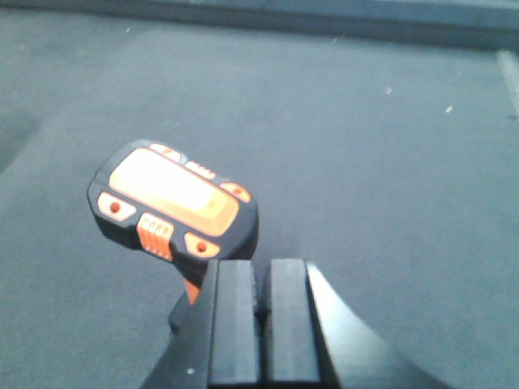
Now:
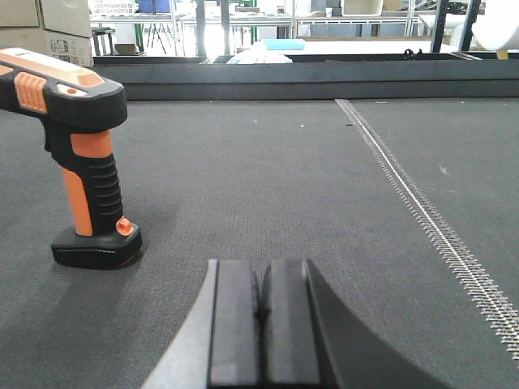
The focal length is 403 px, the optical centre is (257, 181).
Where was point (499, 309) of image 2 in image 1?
out of view
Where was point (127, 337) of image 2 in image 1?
out of view
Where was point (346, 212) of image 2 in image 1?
[494, 311]
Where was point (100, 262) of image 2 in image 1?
hidden
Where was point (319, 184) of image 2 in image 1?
[462, 243]
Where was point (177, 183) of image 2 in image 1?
[293, 208]
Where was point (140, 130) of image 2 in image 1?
[254, 94]
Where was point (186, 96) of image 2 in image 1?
[306, 30]
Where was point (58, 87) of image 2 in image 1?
[186, 239]
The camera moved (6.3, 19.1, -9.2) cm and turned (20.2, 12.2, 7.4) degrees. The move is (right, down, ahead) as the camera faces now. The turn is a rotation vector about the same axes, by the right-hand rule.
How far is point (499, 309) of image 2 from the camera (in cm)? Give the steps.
Same point in image 1: out of view, so can't triangulate
Depth by eye ≈ 30.7 cm
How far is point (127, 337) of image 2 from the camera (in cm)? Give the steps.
Same point in image 1: out of view, so can't triangulate
Depth by eye ≈ 28.8 cm
